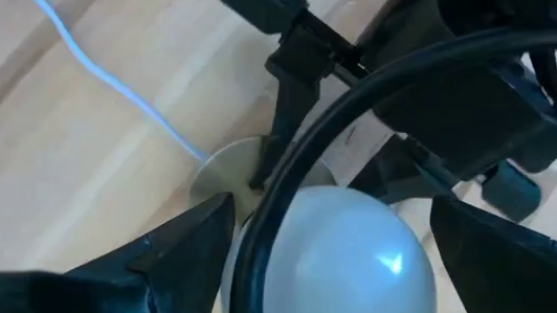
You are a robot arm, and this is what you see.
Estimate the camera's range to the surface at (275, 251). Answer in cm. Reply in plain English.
In this image, the depth of the surface at (275, 251) is roughly 8.4 cm.
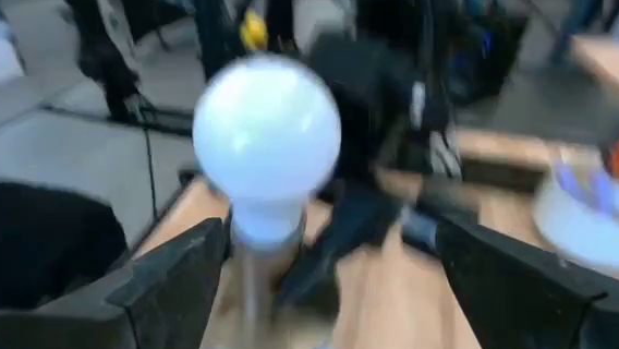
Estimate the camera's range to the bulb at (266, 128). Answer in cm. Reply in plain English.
In this image, the depth of the bulb at (266, 128) is roughly 13.2 cm.
